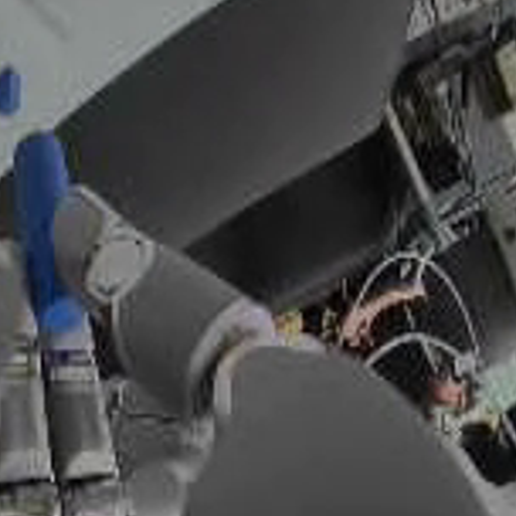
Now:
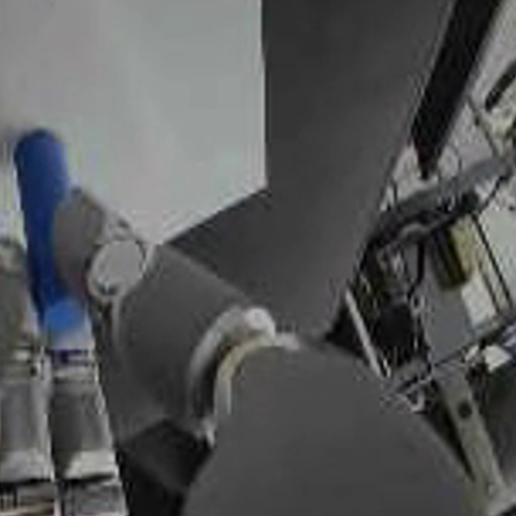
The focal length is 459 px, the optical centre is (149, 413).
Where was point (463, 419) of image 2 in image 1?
[508, 242]
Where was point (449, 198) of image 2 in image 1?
[492, 23]
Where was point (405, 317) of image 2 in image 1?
[450, 143]
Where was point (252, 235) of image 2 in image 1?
out of view
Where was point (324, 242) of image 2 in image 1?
[373, 11]
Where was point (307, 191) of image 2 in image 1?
out of view
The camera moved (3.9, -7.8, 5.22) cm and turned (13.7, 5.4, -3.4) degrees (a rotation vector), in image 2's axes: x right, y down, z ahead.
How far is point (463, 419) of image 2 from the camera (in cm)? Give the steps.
Same point in image 1: (508, 242)
Lens distortion: too large to triangulate
Estimated depth ~ 101.2 cm
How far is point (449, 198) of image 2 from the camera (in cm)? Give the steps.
Same point in image 1: (492, 23)
Lens distortion: too large to triangulate
Estimated depth ~ 99.6 cm
